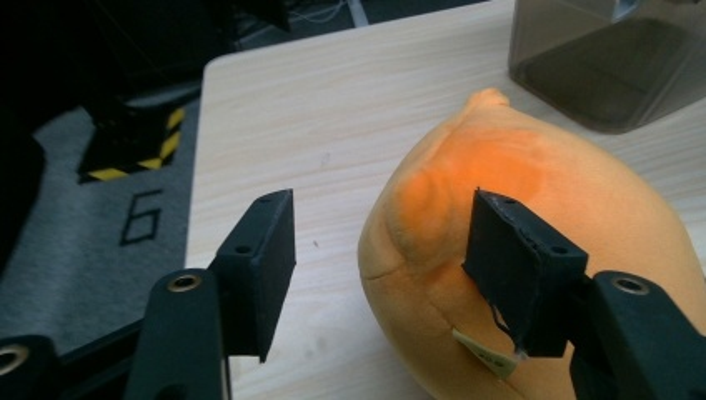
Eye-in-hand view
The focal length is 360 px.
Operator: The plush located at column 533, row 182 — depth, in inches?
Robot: 4.2 in
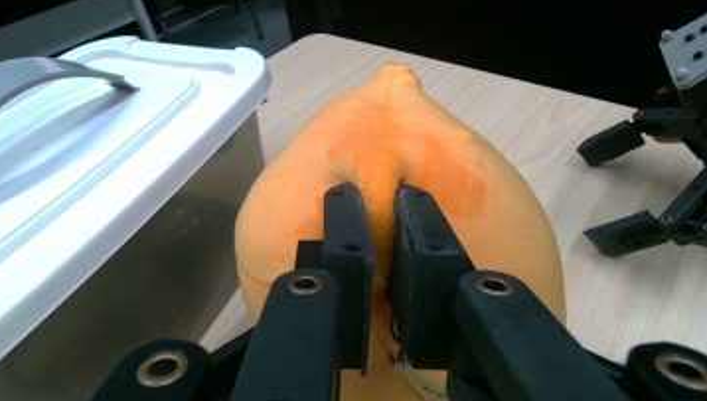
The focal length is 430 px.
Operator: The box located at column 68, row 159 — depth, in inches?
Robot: 7.8 in
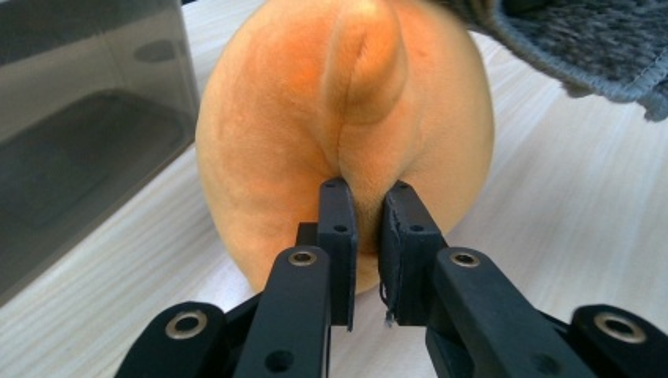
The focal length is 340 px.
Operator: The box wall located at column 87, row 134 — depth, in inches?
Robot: 6.7 in
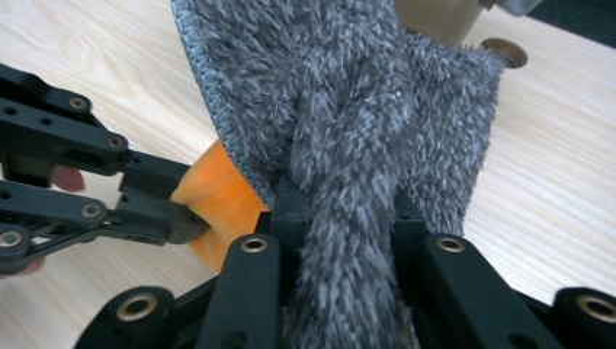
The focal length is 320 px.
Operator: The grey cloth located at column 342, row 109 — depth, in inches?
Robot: 3.6 in
